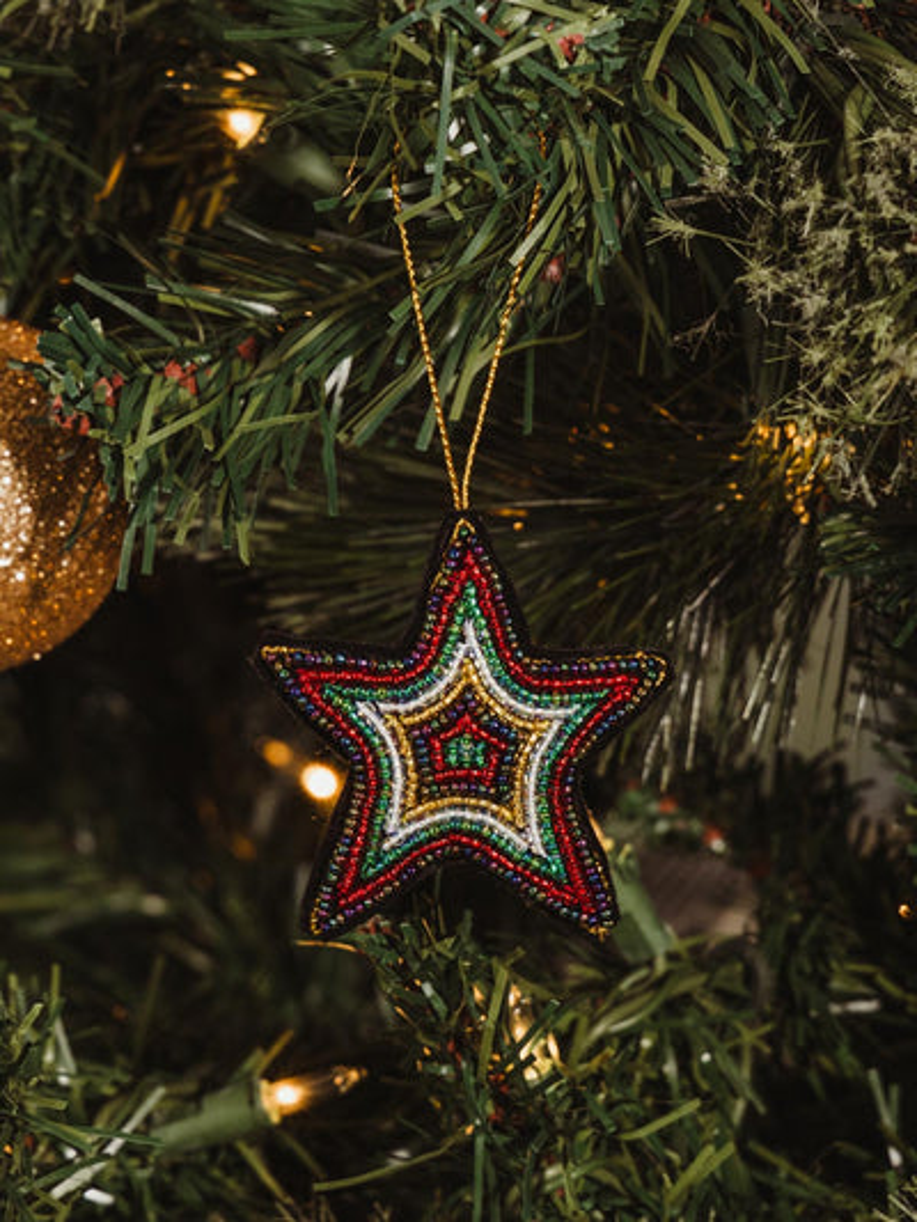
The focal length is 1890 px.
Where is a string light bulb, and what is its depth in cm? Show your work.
Position in the image: (253, 1108)
Edges: (157, 1138), (365, 1071)
Size in the image = √((365 - 157)² + (1138 - 1071)²) = 219 px
Actual size ≈ 4.5 cm
Depth = focal length × actual size / size in the image = 1890 × 4.5 / 219 = 38.8 cm
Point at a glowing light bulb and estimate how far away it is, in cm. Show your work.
Position in the image: (308, 1090)
Edges: (264, 1103), (365, 1071)
Size in the image = √((365 - 264)² + (1103 - 1071)²) = 106 px
Actual size ≈ 2.2 cm
Depth = focal length × actual size / size in the image = 1890 × 2.2 / 106 = 39.2 cm
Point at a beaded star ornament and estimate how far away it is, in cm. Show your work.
Position in the image: (459, 727)
Edges: (397, 184), (459, 858)
Size in the image = √((459 - 397)² + (858 - 184)²) = 677 px
Actual size ≈ 12.5 cm
Depth = focal length × actual size / size in the image = 1890 × 12.5 / 677 = 34.9 cm
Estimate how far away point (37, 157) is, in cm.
38.2
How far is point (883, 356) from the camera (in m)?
0.32
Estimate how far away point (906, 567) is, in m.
0.34
